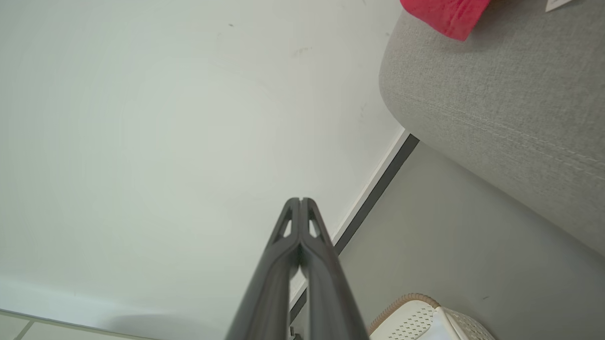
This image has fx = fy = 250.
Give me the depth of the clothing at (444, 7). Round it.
I'd estimate 0.19 metres.
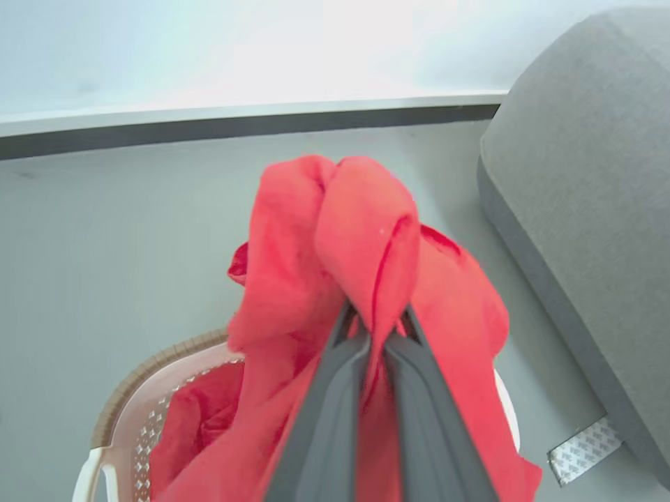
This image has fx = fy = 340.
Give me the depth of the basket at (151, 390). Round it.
I'd estimate 0.27 metres.
